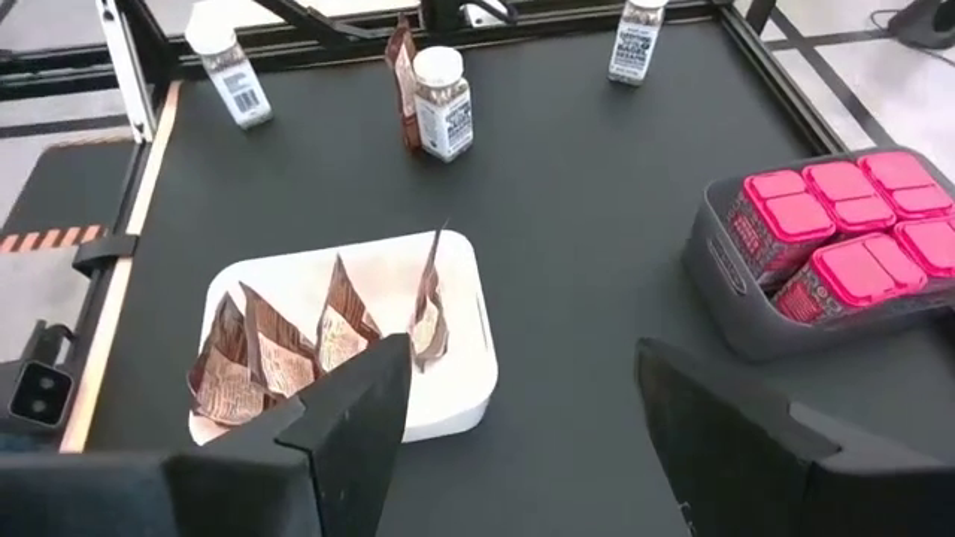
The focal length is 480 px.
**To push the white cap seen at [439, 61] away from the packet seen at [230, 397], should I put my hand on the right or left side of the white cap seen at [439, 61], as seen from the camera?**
left

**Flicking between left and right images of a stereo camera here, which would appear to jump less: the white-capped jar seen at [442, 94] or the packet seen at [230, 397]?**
the white-capped jar

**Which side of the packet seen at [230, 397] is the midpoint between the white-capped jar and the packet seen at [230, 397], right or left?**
right

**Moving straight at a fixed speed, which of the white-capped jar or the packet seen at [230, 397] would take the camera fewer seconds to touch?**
the packet

